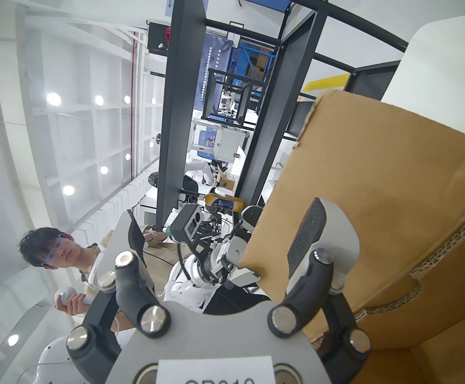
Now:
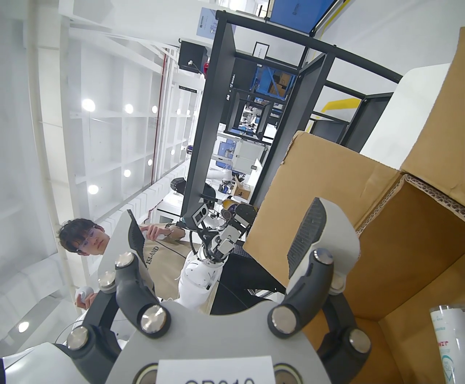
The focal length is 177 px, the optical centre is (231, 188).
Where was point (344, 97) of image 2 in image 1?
[327, 74]
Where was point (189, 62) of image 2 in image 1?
[160, 45]
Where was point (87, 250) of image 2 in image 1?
[54, 262]
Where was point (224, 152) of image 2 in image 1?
[204, 141]
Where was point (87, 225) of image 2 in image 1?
[51, 235]
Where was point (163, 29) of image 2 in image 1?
[129, 10]
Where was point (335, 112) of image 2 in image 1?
[319, 92]
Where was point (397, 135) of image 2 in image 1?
[411, 107]
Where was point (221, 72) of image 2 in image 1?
[189, 42]
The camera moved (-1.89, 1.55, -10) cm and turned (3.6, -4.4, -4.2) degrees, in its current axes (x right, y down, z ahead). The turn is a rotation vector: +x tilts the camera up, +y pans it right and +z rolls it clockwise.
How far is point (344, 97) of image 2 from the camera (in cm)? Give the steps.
Match in image 1: (327, 74)
Lens distortion: too large to triangulate
Depth ≈ 159.8 cm
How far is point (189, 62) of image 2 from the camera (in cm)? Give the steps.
Match in image 1: (160, 45)
Lens distortion: too large to triangulate
Depth ≈ 345.9 cm
